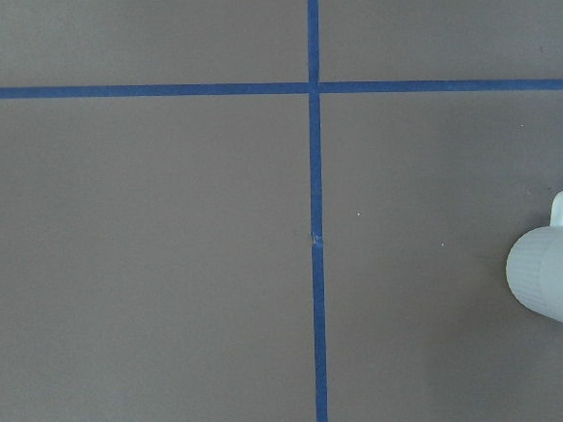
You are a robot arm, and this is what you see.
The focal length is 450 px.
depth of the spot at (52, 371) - 38.9 cm
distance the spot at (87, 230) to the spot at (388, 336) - 27.9 cm
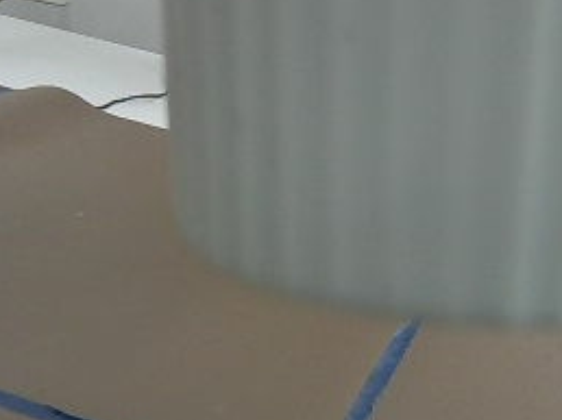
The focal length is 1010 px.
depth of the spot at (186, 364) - 45.8 cm
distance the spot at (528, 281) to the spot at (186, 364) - 33.4 cm
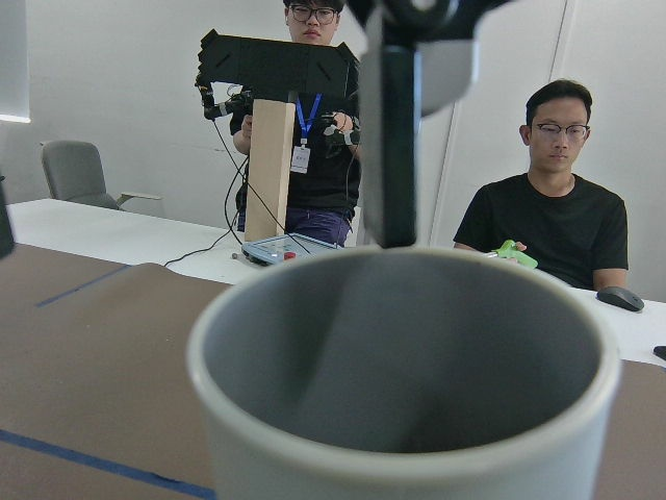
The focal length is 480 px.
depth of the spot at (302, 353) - 13.4 cm
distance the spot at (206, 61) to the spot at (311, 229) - 58.4 cm
